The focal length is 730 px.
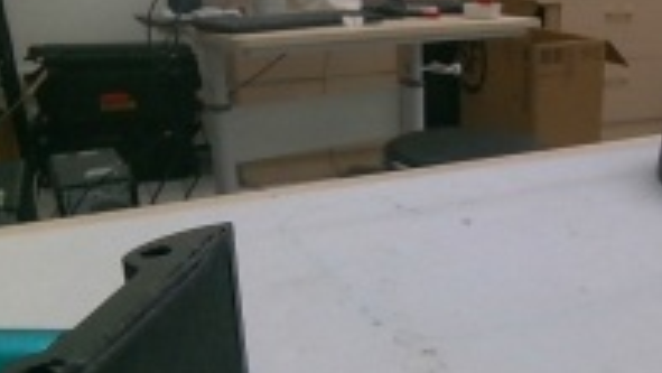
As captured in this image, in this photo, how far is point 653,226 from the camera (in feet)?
1.289

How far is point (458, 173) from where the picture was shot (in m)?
0.527

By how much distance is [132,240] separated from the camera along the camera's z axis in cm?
43.5

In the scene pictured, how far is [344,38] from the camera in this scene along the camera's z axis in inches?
65.94

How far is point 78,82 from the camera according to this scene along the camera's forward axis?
2094 mm

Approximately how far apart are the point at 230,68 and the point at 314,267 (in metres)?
1.435

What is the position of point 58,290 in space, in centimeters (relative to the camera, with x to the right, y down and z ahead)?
(-12.5, 5.0, 36.7)

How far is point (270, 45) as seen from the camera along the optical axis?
5.339 ft

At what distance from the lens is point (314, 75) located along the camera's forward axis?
199.5cm

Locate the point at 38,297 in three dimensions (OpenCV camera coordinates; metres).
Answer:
(-0.132, 0.052, 0.362)

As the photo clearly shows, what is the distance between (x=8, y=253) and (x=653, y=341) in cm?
33.5

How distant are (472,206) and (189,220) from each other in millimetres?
171

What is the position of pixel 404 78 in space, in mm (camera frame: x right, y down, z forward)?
(211, -296, 2034)

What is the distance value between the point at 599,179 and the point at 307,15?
136.1cm

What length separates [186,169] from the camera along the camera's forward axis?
2.143 metres

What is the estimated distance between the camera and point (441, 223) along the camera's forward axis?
42.7 cm

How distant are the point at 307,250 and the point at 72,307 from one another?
4.53 inches
